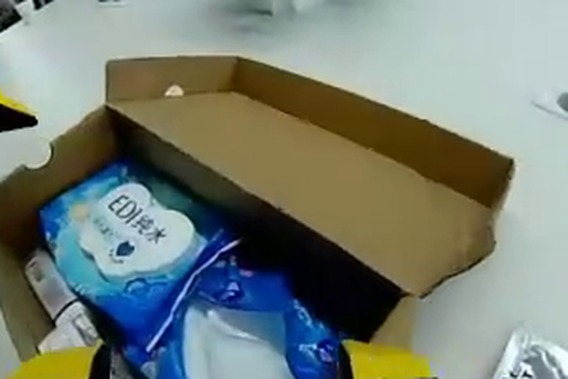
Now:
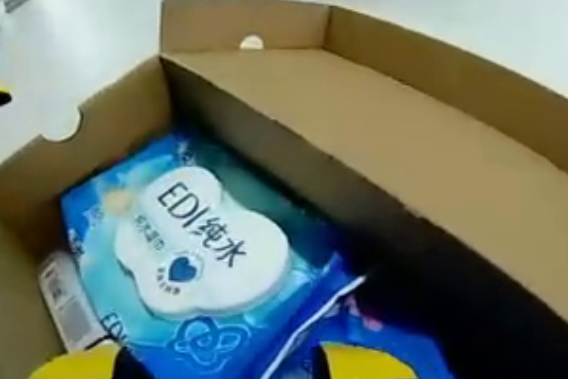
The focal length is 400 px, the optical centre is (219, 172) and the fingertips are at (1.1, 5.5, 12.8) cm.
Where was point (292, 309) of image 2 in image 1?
[192, 264]
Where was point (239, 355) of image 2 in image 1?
[161, 295]
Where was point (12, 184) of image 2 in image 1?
[2, 201]
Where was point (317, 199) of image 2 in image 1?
[212, 199]
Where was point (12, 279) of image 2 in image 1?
[8, 268]
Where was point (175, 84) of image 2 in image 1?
[118, 125]
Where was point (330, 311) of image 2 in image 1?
[216, 263]
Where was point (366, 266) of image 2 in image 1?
[240, 235]
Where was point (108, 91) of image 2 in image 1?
[71, 132]
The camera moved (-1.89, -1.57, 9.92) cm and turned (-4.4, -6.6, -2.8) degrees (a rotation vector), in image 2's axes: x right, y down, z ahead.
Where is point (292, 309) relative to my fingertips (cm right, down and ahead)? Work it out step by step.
In image 1: (192, 264)
Lens distortion: small
Without the rotation = (192, 264) rotated by (4.4, 6.6, 2.8) degrees = (235, 232)
Parallax in y = 232 - 309 = -77 px
Pixels from centre = 232 - 172 = 60 px
Depth = (focal length × move down - pixels from centre × move ahead) / parallax = (400 × (-1.57) - 60 × 9.92) / (-77) = (-628 - 595.2) / (-77) = -1223.2 / (-77) = 15.9 cm
Right of the camera ≈ 3.0 cm
Down from the camera ≈ 5.7 cm
From the fingertips = (right, down, depth) - fingertips = (3.0, 5.7, 15.9) - (1.1, 5.5, 12.8) = (1.9, 0.2, 3.1) cm
Is that point where the fingertips would close? no
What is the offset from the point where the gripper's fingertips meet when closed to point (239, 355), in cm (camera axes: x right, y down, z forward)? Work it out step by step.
In image 1: (161, 295)
Lens distortion: noticeable, but triangulation still works here
Without the rotation = (161, 295) rotated by (4.4, 6.6, 2.8) degrees = (203, 259)
Parallax in y = 259 - 355 = -96 px
Pixels from centre = 259 - 172 = 87 px
Depth = (focal length × move down - pixels from centre × move ahead) / parallax = (400 × (-1.57) - 87 × 9.92) / (-96) = (-628 - 863.04) / (-96) = -1491.04 / (-96) = 15.5 cm
Right of the camera ≈ 0.8 cm
Down from the camera ≈ 7.6 cm
From the fingertips = (right, down, depth) - fingertips = (0.8, 7.6, 15.5) - (1.1, 5.5, 12.8) = (-0.3, 2.1, 2.7) cm
Is that point where the fingertips would close? no
